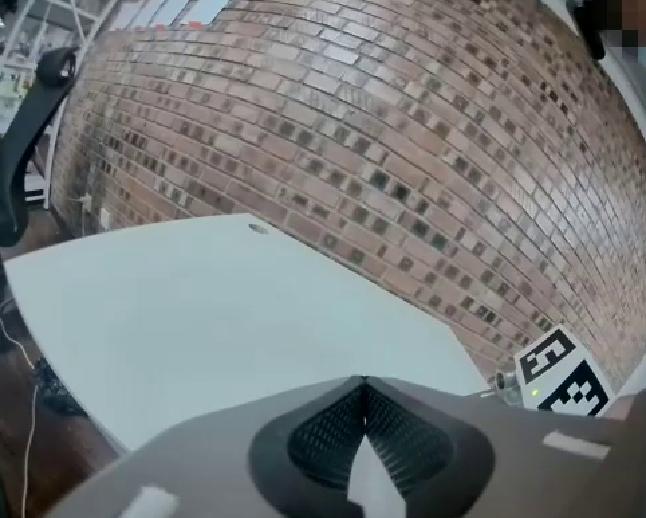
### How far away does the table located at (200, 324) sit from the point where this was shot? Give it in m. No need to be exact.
0.21 m

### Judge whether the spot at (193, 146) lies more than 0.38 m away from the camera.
yes

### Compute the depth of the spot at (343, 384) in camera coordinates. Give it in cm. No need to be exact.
9 cm

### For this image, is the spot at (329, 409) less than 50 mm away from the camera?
no

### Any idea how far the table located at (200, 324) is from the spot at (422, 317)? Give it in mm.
608 mm

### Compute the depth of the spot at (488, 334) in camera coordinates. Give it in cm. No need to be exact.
61 cm

